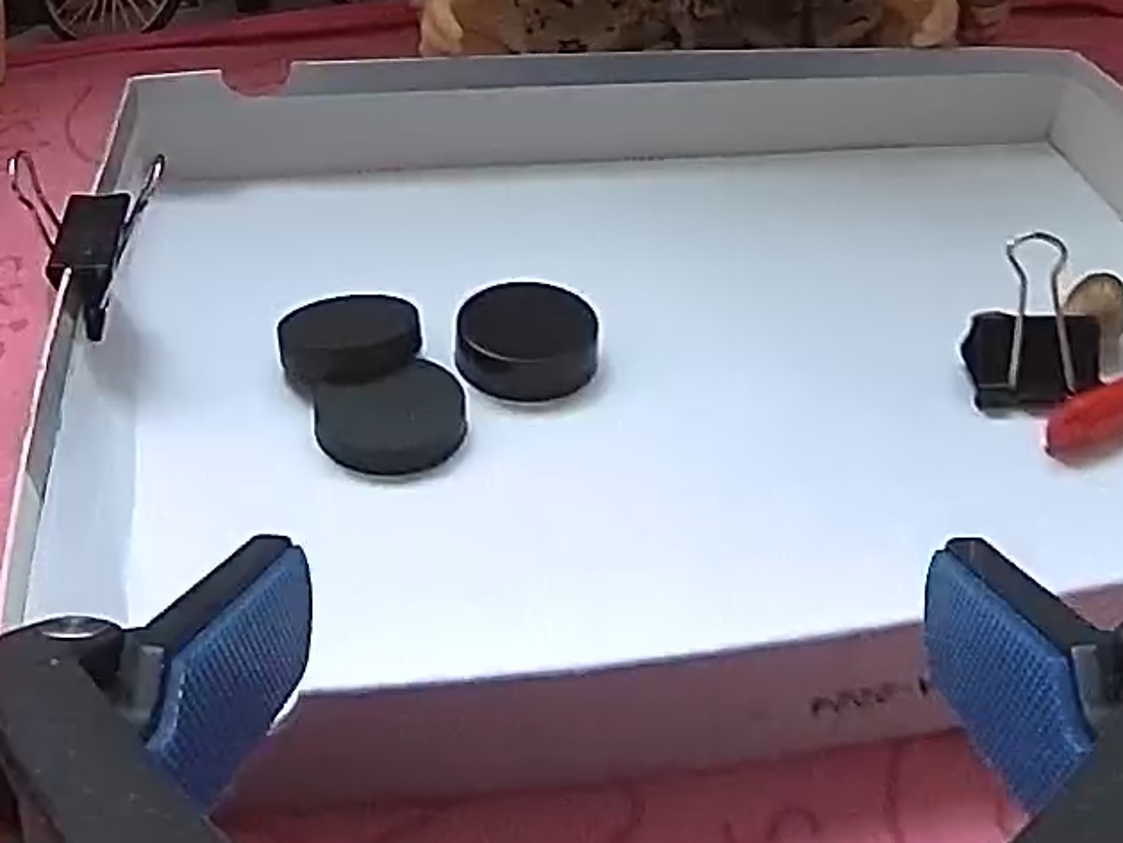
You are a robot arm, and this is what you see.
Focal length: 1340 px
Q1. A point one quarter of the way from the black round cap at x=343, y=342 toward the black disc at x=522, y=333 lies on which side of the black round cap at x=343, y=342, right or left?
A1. right

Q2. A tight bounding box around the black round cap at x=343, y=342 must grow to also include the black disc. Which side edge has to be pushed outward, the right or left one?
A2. right

